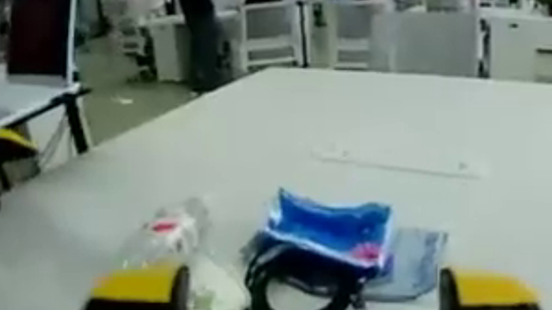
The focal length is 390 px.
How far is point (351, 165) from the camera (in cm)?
62.4
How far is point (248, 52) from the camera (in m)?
3.07
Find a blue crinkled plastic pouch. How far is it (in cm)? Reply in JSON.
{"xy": [349, 235], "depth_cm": 39.6}
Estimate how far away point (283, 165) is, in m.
0.64
